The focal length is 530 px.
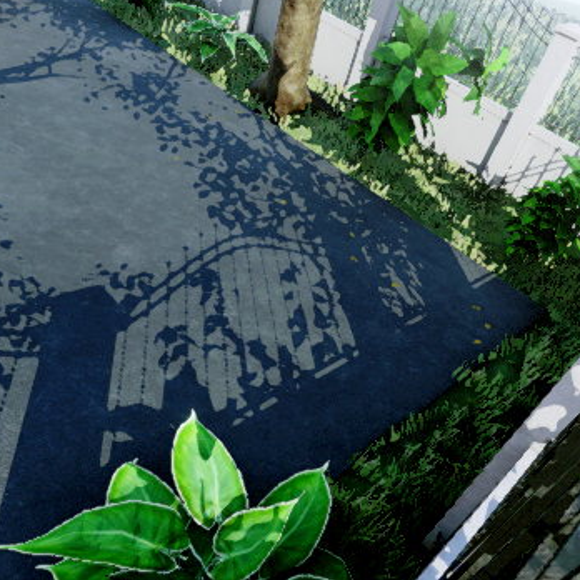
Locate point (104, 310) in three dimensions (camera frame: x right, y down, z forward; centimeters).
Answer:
(-155, 19, 457)

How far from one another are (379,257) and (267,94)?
14.1 feet

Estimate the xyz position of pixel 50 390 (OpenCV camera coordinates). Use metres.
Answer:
(-1.68, 0.72, 3.78)

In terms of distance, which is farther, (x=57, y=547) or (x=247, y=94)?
(x=247, y=94)

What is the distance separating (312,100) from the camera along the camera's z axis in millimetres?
9885

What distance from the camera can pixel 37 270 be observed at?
4.76 m

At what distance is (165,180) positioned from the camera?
663 cm

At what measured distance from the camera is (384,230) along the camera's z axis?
7.16 m

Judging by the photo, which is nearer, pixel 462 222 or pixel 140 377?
pixel 140 377

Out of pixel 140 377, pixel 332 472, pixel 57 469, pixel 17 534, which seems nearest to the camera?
pixel 17 534

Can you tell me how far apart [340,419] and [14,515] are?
93.2 inches

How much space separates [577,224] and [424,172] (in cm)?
335

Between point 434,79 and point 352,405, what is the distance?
4560 mm

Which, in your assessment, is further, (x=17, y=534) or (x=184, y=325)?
(x=184, y=325)

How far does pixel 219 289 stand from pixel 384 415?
6.54ft

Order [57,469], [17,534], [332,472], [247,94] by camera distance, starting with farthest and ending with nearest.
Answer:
1. [247,94]
2. [332,472]
3. [57,469]
4. [17,534]

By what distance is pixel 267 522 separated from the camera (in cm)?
251

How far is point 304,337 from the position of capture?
16.3 feet

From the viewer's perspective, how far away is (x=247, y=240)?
6051 millimetres

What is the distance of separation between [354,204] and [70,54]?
518cm

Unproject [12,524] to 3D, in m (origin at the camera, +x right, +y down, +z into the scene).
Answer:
(-1.58, 1.34, 2.97)

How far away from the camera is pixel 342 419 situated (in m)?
4.26

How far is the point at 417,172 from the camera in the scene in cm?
923
